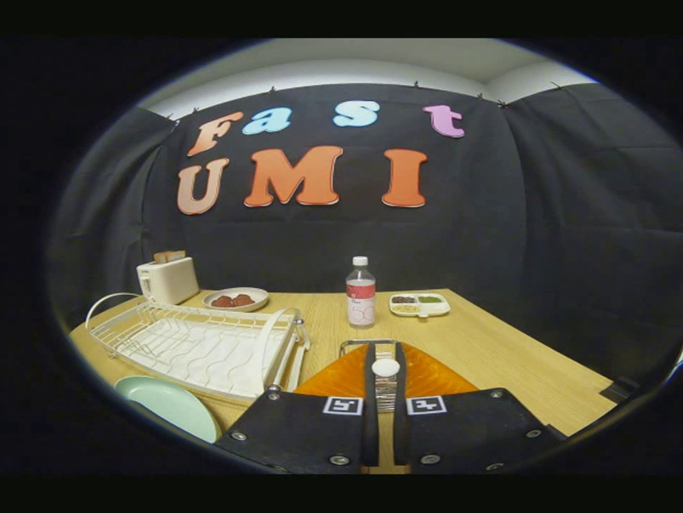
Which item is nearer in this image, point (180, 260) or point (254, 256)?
point (180, 260)

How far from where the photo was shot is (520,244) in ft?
2.353

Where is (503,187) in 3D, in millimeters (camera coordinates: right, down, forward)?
(621, -328, 719)

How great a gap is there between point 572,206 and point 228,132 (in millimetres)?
1410

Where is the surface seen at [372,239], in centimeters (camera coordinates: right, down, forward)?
(10.2, -6.7, 77.0)

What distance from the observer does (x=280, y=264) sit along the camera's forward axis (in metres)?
0.796

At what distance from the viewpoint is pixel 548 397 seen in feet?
0.467

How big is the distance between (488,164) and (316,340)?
36.23 inches

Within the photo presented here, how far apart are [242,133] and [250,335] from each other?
0.903 m

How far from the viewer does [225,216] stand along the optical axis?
2.656 feet

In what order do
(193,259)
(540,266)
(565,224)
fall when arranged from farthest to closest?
(193,259) > (540,266) > (565,224)

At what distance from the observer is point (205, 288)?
82.7 cm

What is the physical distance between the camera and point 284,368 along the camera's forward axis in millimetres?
300

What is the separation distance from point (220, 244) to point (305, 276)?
372 millimetres

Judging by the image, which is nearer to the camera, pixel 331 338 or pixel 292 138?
pixel 331 338

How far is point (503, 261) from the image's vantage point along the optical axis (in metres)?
0.728

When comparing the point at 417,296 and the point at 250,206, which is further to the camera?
the point at 250,206

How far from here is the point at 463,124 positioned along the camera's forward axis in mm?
744

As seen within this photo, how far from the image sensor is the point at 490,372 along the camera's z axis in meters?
0.243

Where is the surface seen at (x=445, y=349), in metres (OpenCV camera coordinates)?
(0.174, 0.185, 0.344)

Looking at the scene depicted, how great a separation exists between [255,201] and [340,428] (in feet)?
2.818

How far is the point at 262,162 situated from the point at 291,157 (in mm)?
118

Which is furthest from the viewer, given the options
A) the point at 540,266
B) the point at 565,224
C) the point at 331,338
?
the point at 540,266
